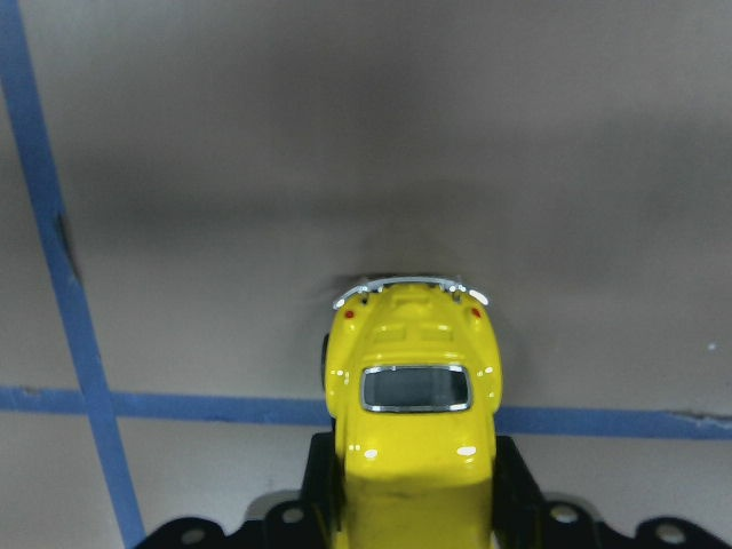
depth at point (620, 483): 17.1 centimetres
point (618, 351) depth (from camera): 15.2 centimetres
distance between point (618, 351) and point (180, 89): 14.0 centimetres
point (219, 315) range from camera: 16.2 centimetres
